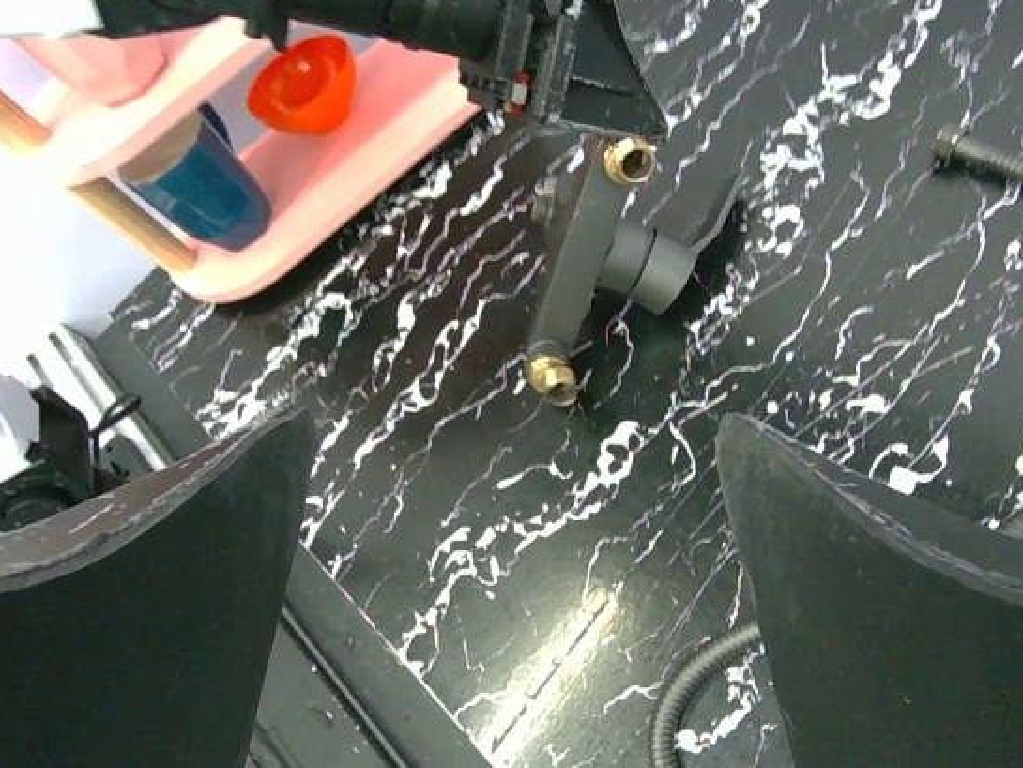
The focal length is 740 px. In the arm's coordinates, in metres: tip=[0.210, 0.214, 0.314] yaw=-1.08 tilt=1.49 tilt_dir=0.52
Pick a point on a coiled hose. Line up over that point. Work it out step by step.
Coiled hose: at (701, 663)
Spot straight below the gripper: (730, 675)
Gap right in the image ≈ -0.012 m
Gap up in the image ≈ 0.004 m
Image right, in the arm's axes = (cos(yaw), sin(yaw)) = (cos(-1.08), sin(-1.08)) = (0.471, -0.882)
Image up, in the arm's axes = (-sin(yaw), cos(yaw)) = (0.882, 0.471)
Move = gap right × image right + gap up × image up = -0.012 × (0.471, -0.882) + 0.004 × (0.882, 0.471) = (-0.002, 0.012) m
Goal = tip + move = (0.210, 0.214) + (-0.002, 0.012) = (0.208, 0.226) m
Length of the move = √((-0.002)² + 0.012²) = 0.012 m
Lined up before moving (within 0.02 m)? 0.012 < 0.02, so yes
